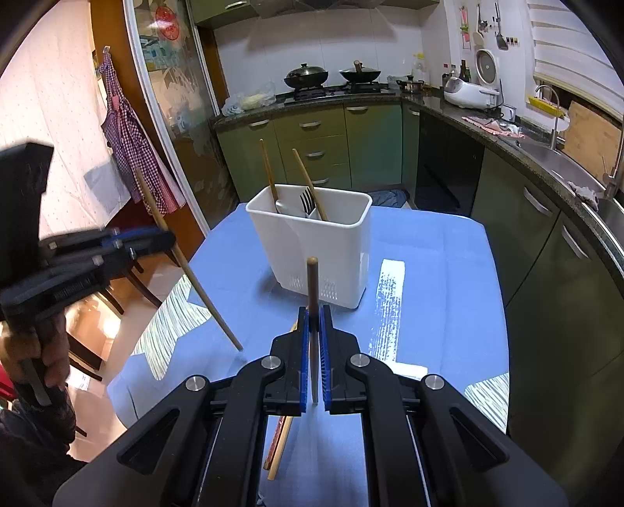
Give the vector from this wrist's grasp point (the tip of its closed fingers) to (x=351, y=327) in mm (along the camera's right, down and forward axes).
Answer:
(57, 60, 191)

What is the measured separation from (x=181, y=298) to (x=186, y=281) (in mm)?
42

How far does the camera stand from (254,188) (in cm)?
174.7

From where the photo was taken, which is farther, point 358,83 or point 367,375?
point 358,83

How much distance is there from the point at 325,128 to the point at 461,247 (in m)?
1.34

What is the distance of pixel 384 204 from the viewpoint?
1.70 meters

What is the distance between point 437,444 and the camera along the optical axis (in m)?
0.04

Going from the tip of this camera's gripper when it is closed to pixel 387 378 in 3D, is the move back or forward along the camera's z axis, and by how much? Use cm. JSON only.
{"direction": "back", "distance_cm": 6.1}

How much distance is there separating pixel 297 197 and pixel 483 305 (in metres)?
0.32

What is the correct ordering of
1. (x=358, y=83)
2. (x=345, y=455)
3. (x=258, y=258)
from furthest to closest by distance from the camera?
1. (x=358, y=83)
2. (x=258, y=258)
3. (x=345, y=455)

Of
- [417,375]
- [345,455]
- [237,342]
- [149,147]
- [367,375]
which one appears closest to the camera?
[367,375]

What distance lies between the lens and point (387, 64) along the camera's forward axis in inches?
57.39

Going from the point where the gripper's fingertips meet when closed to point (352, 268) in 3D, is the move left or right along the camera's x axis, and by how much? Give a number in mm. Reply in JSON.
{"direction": "right", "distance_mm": 48}

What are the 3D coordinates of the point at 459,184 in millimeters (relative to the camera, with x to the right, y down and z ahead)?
(675, -330, 898)

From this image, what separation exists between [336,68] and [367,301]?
6.524 ft

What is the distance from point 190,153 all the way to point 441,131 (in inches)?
52.01

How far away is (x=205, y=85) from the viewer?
1.27m

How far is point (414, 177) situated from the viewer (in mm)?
1440

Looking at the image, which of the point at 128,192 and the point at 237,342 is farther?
the point at 128,192

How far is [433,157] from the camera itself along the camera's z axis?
1.09 metres

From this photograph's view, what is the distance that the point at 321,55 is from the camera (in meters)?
1.43

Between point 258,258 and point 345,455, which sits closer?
point 345,455

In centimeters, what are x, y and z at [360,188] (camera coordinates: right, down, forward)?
(39.3, -53.5, 178.0)

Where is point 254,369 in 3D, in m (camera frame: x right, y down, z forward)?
(-0.019, 0.039, 0.075)

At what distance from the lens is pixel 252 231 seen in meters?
0.52

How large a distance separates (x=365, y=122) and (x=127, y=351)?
219.0cm

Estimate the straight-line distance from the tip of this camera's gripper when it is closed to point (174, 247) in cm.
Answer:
12.5
